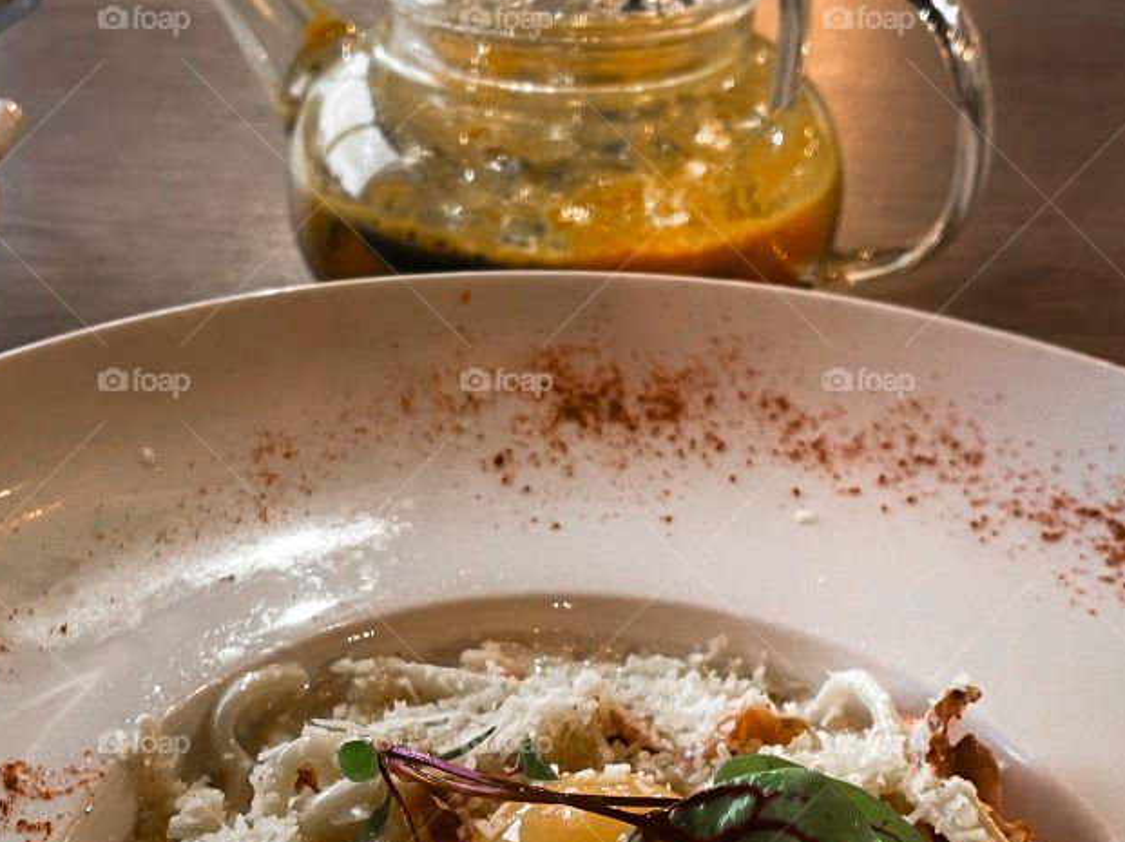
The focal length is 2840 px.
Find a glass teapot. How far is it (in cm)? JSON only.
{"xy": [584, 87], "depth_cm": 66.9}
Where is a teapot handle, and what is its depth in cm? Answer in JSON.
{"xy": [959, 93], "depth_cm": 70.5}
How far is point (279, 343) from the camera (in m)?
0.67
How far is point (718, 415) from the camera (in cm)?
67.0
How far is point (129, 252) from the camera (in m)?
0.78
